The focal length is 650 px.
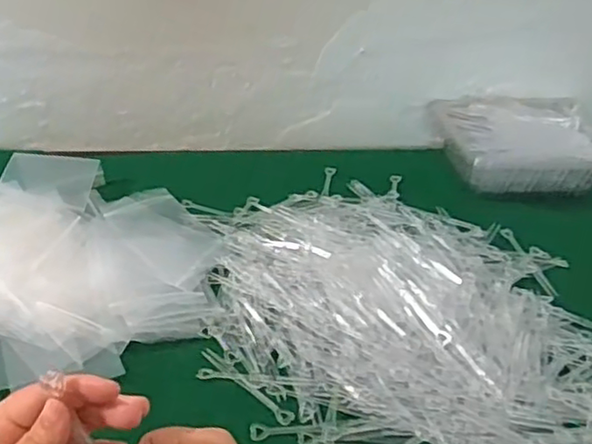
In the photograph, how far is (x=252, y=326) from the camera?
521 millimetres

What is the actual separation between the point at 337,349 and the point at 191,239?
6.74 inches

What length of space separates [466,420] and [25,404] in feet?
0.985

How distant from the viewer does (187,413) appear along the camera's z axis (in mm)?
459

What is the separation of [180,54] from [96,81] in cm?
9.3

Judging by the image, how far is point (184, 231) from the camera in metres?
0.599

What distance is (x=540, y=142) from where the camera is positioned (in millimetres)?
692

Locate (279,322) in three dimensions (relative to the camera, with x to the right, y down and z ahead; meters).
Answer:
(-0.014, 0.080, 0.524)

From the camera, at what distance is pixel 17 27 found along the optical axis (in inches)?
23.78

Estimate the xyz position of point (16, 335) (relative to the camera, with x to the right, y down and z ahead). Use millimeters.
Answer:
(-214, 87, 477)

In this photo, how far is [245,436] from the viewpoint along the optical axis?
17.89 inches

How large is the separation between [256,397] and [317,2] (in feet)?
1.340

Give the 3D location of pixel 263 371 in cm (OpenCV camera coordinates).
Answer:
(-2.5, 11.3, 49.4)

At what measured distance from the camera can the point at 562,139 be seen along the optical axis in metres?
0.697

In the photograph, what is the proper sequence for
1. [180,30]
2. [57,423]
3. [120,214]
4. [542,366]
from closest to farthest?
[57,423]
[542,366]
[120,214]
[180,30]

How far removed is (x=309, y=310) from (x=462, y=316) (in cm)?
11.9

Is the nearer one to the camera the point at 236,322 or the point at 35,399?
the point at 35,399

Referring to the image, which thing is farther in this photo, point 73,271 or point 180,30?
point 180,30

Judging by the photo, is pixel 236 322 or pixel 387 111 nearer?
pixel 236 322

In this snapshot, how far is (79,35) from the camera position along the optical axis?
634 millimetres

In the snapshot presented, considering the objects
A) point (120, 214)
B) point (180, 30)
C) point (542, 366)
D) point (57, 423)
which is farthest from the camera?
point (180, 30)

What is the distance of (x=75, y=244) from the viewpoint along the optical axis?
550mm

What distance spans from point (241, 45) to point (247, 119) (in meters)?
0.083
